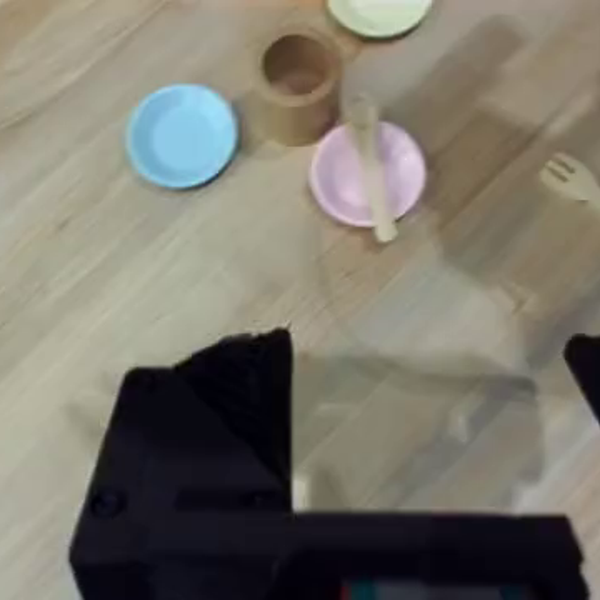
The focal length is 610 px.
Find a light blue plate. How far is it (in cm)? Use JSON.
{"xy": [182, 125], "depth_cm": 44.3}
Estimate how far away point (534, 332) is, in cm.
41.0
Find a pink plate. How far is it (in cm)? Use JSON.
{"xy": [337, 165], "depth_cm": 43.2}
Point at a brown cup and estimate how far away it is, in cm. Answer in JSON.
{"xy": [300, 64], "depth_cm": 41.7}
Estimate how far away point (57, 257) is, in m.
0.433
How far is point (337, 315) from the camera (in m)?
0.417
